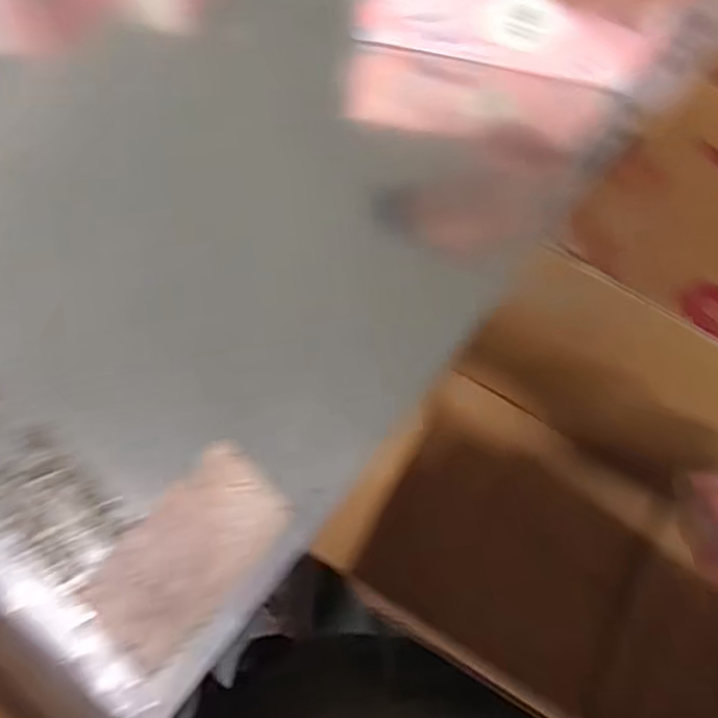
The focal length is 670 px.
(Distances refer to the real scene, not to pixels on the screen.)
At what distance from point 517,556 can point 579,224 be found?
0.40m

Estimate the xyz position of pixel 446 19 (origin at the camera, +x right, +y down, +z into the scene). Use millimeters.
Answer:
(76, -292, 527)

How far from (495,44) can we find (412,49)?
75 millimetres

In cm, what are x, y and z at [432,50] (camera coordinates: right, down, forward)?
(6.7, -27.9, 56.1)

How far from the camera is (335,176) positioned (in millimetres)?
1048

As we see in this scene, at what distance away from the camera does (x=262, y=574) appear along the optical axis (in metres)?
0.48

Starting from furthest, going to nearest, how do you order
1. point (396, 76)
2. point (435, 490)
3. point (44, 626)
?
point (435, 490) > point (396, 76) > point (44, 626)

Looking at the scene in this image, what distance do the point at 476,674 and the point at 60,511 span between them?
0.917 feet

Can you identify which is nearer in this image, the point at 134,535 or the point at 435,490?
the point at 134,535

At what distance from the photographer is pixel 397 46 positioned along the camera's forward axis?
563 millimetres

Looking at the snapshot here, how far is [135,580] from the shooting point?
47.2 centimetres

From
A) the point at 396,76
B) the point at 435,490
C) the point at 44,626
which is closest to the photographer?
the point at 44,626

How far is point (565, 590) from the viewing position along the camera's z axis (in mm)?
812

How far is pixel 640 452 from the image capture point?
730 millimetres

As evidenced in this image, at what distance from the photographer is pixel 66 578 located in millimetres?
466

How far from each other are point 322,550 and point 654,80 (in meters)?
0.49

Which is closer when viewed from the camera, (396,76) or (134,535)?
(134,535)

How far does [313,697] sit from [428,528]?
262 mm

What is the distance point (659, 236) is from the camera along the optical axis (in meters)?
0.76

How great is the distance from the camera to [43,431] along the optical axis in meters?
0.49

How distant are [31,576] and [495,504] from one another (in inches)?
20.03

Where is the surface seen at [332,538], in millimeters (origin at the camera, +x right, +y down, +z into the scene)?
(-18, 129, 549)

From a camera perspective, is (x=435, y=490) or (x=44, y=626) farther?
(x=435, y=490)
